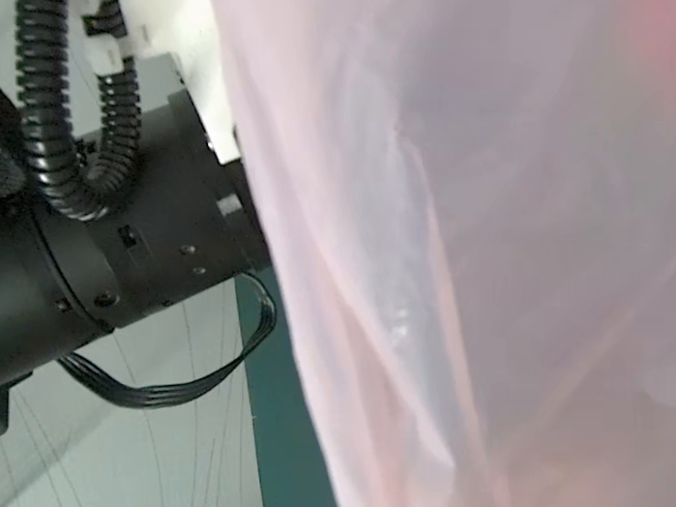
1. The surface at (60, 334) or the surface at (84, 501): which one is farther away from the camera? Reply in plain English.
Of the surface at (60, 334) and the surface at (84, 501), the more remote from the camera is the surface at (84, 501).
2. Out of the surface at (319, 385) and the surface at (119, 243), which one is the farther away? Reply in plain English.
Of the surface at (319, 385) and the surface at (119, 243), the one farther from the camera is the surface at (119, 243).
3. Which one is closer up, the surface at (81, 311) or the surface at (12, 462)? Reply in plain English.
In the depth comparison of the surface at (81, 311) and the surface at (12, 462), the closer one is the surface at (81, 311).
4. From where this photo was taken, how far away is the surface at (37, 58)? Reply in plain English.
The distance from the camera to the surface at (37, 58) is 17.0 cm.
